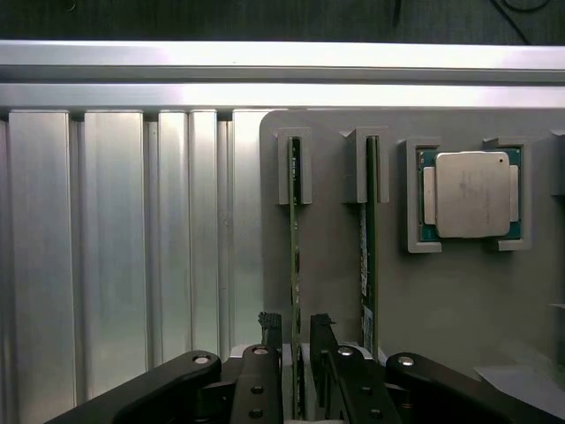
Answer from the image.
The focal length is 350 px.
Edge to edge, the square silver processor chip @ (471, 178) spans 3.8 centimetres.
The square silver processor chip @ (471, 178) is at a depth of 17.2 centimetres.
